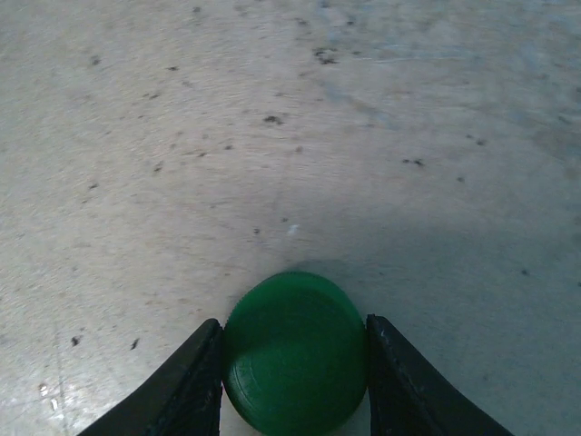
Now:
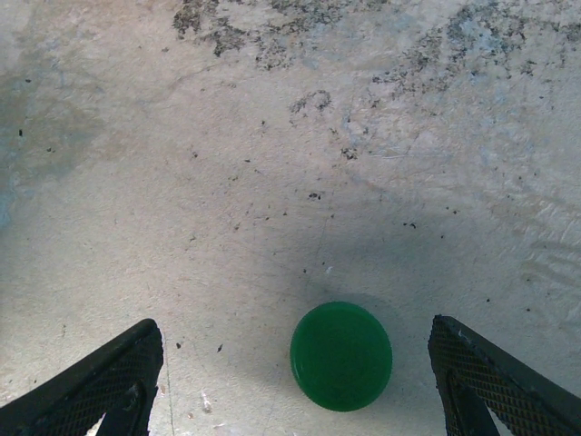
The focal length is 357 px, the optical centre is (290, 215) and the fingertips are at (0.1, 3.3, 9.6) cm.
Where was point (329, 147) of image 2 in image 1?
[296, 46]
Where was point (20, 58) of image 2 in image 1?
out of view
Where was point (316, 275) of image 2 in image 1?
[274, 238]
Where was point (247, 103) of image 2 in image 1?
out of view
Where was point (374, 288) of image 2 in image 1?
[359, 256]
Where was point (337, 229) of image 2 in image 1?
[305, 169]
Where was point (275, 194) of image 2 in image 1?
[214, 118]
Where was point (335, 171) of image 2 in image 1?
[304, 82]
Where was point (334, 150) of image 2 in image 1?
[303, 50]
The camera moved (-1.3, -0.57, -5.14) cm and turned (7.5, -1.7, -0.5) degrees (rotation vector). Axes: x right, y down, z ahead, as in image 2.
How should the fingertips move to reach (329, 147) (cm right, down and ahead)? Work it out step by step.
In image 1: (296, 46)
Lens distortion: small
With the camera's turn undone = (296, 46) rotated by (-7.5, 1.7, 0.5) degrees = (307, 100)
Shift in y = 100 − 147 = -47 px
Pixels from centre = 100 − 215 = -115 px
Depth = (focal length × move down − pixels from centre × move ahead) / shift = (357 × (-0.57) − (-115) × (-5.14)) / (-47) = (-203.49 − 591.1) / (-47) = -794.59 / (-47) = 16.9 cm
Right of the camera = (x − centre x) × depth / focal length = (329 − 290) × 16.9 / 357 = 1.8 cm
Down from the camera = (y − centre y) × depth / focal length = (147 − 215) × 16.9 / 357 = -3.2 cm
Offset = (right, down, depth) − fingertips = (1.8, -3.2, 16.9) − (0.1, 3.3, 9.6) = (1.7, -6.5, 7.3) cm
Would closing now pinch that exact spot? no
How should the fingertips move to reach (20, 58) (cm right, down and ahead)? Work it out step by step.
In image 1: out of view, so can't triangulate
Estimated depth ≈ 19.6 cm
Right of the camera ≈ -15.0 cm
Down from the camera ≈ -8.8 cm
Offset = (right, down, depth) − fingertips = (-15.0, -8.8, 19.6) − (0.1, 3.3, 9.6) = (-15.1, -12.1, 10.0) cm
Would closing now pinch that exact spot? no
